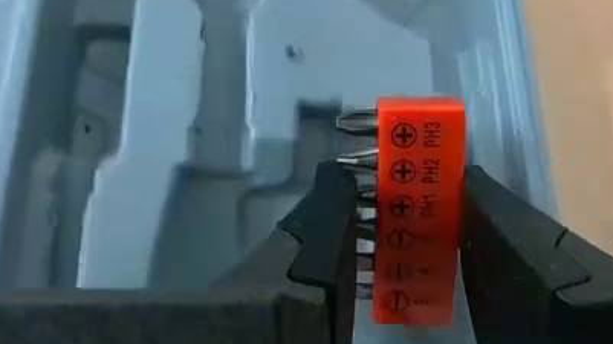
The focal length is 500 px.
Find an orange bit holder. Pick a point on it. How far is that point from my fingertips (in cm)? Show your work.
Where the fingertips would meet: at (404, 189), depth ~ 11.0 cm
Orange bit holder: at (415, 210), depth ~ 9.6 cm
Ahead = object depth - fingertip depth = 9.6 - 11.0 = -1.4 cm
Right of the fingertips ~ 0.1 cm
Down from the fingertips ~ 0.2 cm
Distance = sqrt(ahead**2 + right**2 + down**2) = sqrt((-1.4)**2 + 0.1**2 + 0.2**2) = 1.4 cm
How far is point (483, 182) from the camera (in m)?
0.096
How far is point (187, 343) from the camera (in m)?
0.036
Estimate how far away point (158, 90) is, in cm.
11.0
